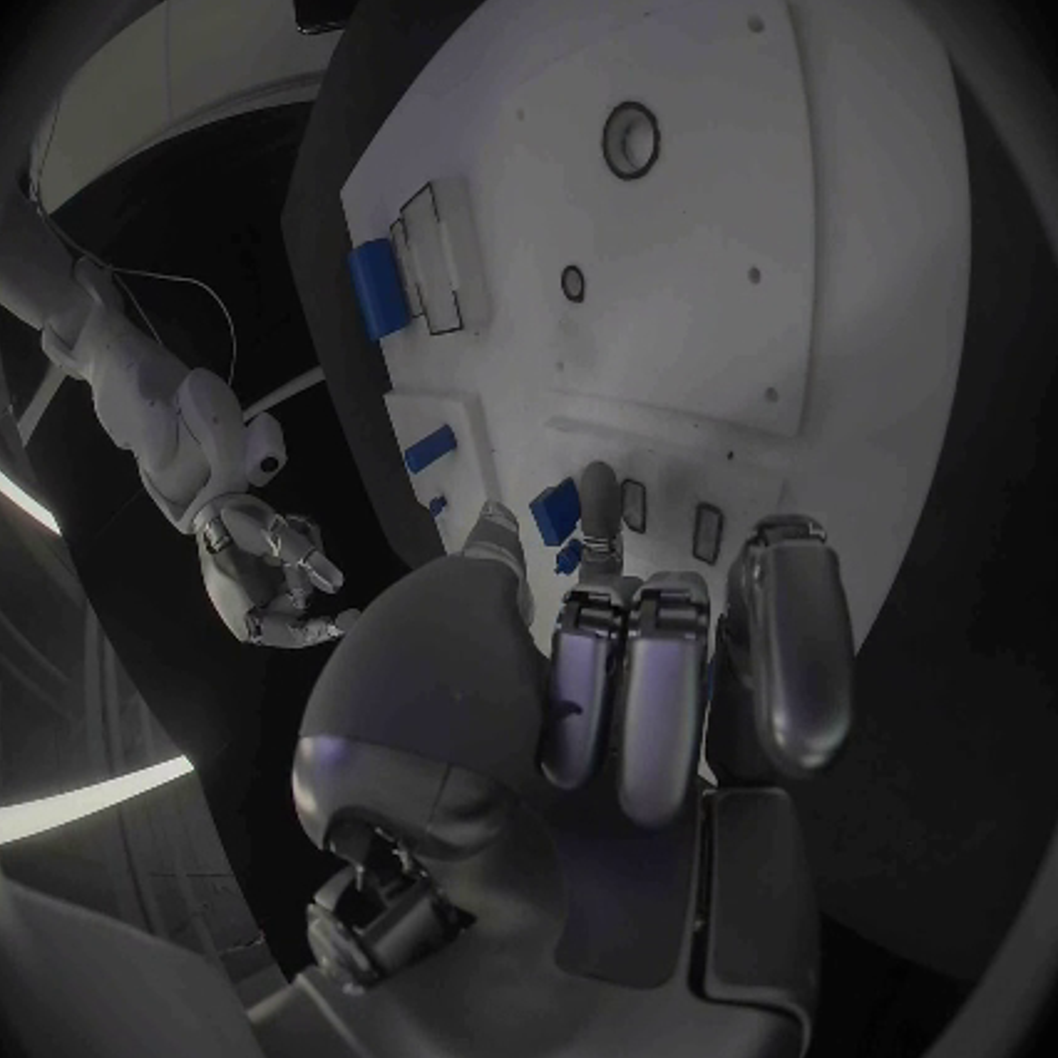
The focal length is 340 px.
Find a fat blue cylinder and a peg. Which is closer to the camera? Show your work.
Fat blue cylinder: pixel (378, 281), depth ≈ 20.6 cm
Peg: pixel (552, 512), depth ≈ 17.0 cm
Depths: 17.0 < 20.6
Closer: peg
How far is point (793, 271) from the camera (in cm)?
6.5
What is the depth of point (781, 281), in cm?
6.9
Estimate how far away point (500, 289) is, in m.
0.163
